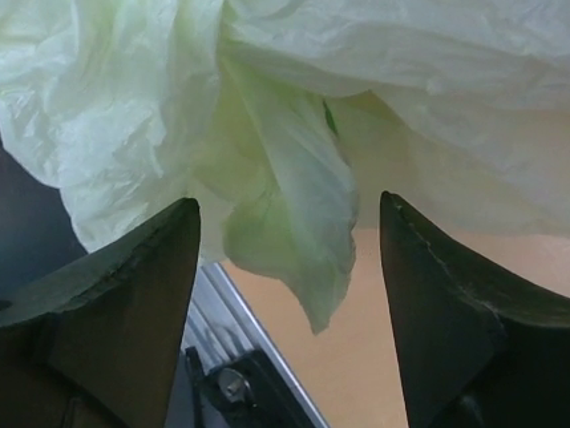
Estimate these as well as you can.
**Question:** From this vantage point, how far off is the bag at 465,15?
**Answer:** 10.0 cm.

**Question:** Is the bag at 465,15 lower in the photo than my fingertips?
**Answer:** No.

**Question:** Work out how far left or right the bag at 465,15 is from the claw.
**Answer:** 3.6 cm right.

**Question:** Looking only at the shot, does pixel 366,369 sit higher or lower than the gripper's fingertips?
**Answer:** Lower.

